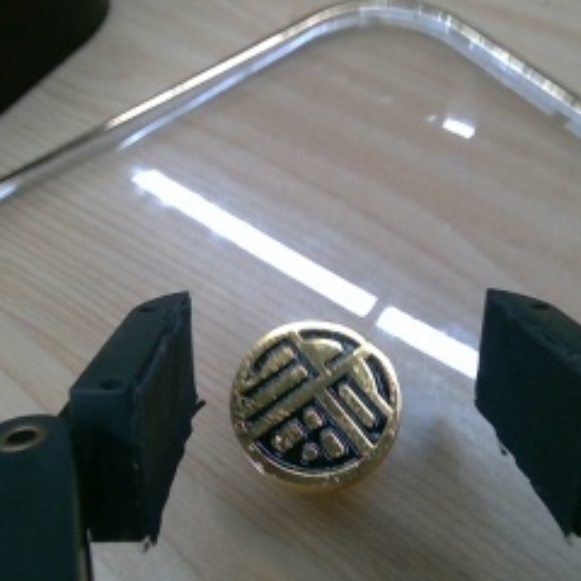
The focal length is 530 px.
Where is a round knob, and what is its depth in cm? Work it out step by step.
Pixel: (315, 403)
Edge pixels: (315, 323), (315, 487)
Span in pixels = 487 - 323 = 164 px
True span ≈ 3.1 cm
Distance from the camera = focal length · true span / span in pixels = 530 · 3.1 / 164 = 10.0 cm
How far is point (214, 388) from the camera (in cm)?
13.4
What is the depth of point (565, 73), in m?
0.181
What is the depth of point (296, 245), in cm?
15.4
